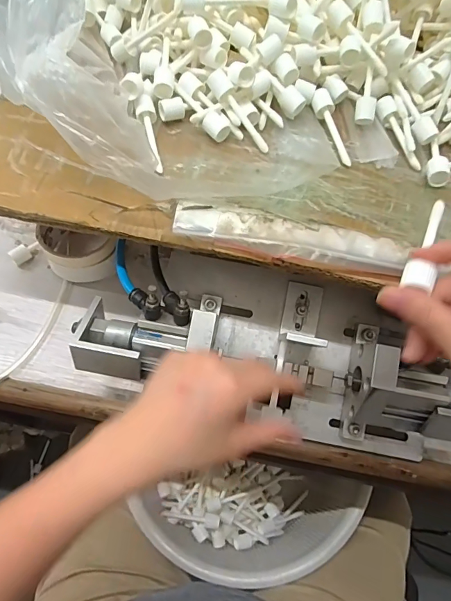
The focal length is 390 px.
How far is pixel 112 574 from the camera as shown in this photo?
17.89 inches

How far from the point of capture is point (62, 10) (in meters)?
0.295

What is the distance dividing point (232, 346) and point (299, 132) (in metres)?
0.215

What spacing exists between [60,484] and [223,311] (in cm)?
21.0

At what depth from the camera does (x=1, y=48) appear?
0.285 meters

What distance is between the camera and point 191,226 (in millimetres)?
315

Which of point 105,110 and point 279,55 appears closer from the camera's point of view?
point 105,110

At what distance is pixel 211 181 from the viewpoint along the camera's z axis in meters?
0.346

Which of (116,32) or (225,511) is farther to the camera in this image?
(225,511)

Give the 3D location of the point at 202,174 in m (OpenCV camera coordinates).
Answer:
(-0.020, -0.112, 0.351)

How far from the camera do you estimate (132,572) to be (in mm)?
459

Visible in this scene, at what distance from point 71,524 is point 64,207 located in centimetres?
23.8

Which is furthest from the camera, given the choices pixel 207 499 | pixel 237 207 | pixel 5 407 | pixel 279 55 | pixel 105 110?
pixel 5 407

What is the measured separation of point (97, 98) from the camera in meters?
0.278

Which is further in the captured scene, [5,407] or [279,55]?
[5,407]

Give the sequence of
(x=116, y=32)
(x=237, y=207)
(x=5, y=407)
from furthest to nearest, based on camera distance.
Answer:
1. (x=5, y=407)
2. (x=116, y=32)
3. (x=237, y=207)

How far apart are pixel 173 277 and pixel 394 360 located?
0.223 metres

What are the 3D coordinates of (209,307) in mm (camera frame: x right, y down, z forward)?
(-16, 6, 384)

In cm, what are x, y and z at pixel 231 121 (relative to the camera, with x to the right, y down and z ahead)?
(0.5, -16.5, 36.2)

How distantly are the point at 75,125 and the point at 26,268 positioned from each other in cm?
26.0

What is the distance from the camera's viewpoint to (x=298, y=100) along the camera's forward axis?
0.363 m

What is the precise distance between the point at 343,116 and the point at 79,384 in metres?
0.381

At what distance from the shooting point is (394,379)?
1.066 ft
